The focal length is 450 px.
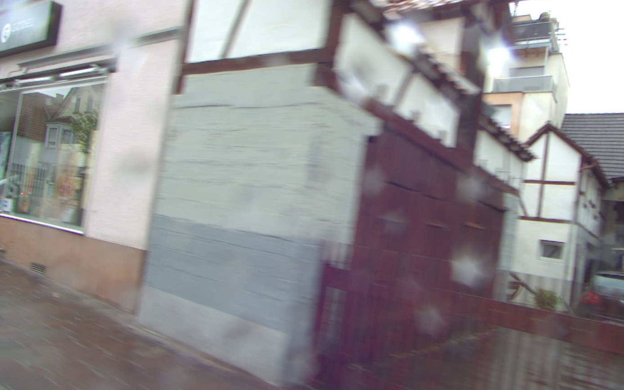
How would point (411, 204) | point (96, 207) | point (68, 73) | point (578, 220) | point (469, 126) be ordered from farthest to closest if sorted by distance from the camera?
point (578, 220) → point (68, 73) → point (469, 126) → point (96, 207) → point (411, 204)

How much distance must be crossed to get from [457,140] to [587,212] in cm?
1085

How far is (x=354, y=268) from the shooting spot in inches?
157

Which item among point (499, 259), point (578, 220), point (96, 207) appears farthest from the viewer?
point (578, 220)

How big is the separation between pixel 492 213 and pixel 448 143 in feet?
8.20

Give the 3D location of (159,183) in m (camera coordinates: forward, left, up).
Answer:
(5.83, 1.89, 0.13)

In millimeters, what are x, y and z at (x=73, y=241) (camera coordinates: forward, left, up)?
(6714, 3389, -648)

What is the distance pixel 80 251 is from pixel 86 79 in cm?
254

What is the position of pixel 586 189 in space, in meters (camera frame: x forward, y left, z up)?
(13.96, -9.04, 0.20)

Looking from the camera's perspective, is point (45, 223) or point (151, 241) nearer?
point (151, 241)

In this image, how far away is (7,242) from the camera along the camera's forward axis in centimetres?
806

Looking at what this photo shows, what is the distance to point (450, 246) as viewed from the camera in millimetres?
6583

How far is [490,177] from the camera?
301 inches

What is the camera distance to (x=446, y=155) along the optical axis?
620 centimetres

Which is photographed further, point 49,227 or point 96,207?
point 49,227

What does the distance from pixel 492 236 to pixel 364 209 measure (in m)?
4.37

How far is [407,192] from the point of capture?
17.8ft

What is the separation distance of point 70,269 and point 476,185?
6.29m

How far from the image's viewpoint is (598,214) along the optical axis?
16627mm

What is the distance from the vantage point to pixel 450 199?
647cm

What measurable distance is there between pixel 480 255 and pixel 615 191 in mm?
12551

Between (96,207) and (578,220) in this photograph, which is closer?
(96,207)

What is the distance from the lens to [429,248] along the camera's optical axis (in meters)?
6.02
